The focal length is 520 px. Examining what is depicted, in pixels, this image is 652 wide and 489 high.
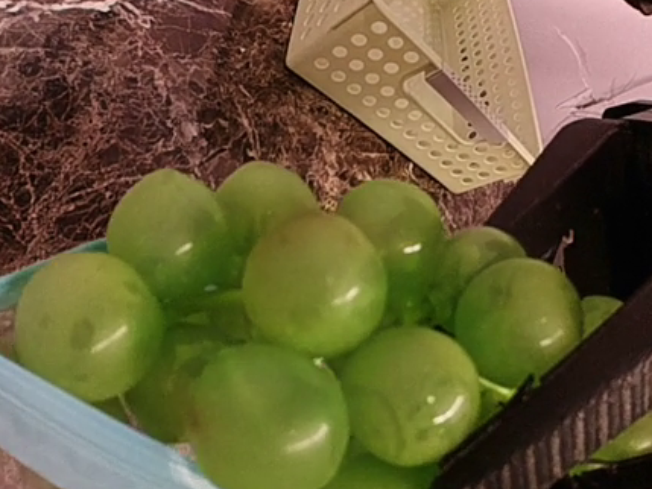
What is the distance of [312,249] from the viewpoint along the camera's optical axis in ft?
0.20

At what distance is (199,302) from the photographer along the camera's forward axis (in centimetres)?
7.3

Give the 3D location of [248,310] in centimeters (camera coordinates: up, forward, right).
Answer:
(-0.8, 6.6, -1.0)

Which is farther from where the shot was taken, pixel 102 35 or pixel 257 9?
pixel 257 9

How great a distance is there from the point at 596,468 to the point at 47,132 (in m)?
0.23

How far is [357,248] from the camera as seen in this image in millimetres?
64

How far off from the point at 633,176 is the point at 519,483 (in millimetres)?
77

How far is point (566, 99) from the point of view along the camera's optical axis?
0.60 m

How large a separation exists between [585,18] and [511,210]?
583 millimetres

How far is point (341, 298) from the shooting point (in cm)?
6.2

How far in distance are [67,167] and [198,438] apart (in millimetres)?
182

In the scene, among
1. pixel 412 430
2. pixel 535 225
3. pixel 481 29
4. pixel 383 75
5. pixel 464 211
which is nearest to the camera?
pixel 412 430

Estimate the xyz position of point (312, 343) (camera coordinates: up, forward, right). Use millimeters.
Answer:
(-12, 63, -2)

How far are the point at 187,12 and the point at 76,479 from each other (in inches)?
10.96

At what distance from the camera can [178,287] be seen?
0.07 meters

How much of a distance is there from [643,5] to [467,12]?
49.1 cm

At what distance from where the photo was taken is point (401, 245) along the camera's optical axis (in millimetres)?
78

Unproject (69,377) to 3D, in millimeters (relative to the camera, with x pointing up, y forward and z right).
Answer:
(-16, 60, -33)

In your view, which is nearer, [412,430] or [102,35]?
[412,430]

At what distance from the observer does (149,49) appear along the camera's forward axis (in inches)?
9.88

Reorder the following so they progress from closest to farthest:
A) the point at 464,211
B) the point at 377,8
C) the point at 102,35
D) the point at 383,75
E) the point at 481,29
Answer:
the point at 102,35 < the point at 377,8 < the point at 383,75 < the point at 464,211 < the point at 481,29

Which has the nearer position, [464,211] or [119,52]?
[119,52]

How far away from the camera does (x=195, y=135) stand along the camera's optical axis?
0.845 feet
